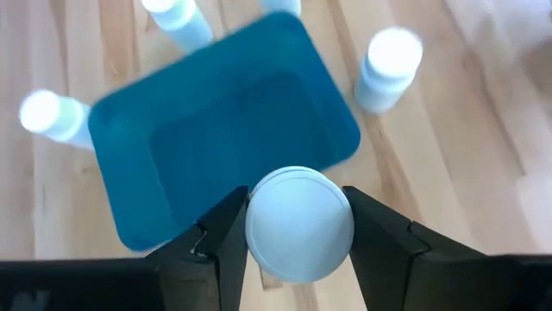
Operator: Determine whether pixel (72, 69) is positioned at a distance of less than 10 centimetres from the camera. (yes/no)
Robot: No.
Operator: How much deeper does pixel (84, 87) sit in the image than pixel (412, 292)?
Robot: ~24.8 centimetres.
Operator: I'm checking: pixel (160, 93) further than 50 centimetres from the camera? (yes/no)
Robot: No.
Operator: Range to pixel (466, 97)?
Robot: ~24.6 centimetres.
